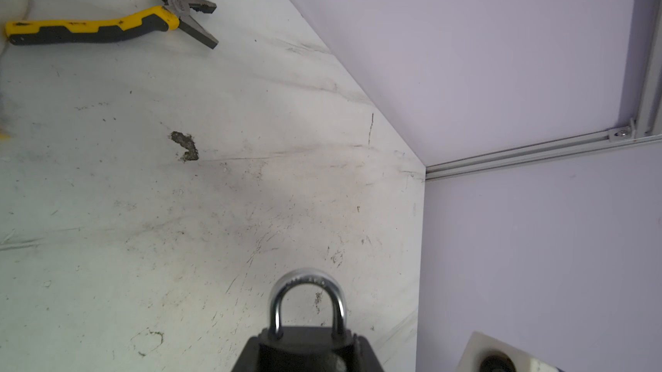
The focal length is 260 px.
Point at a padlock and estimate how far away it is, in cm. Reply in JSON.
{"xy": [306, 357], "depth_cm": 8.2}
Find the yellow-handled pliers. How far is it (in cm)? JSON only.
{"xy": [164, 18], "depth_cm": 24.1}
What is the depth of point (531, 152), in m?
0.59
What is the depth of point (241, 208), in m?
0.30
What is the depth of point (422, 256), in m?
0.70
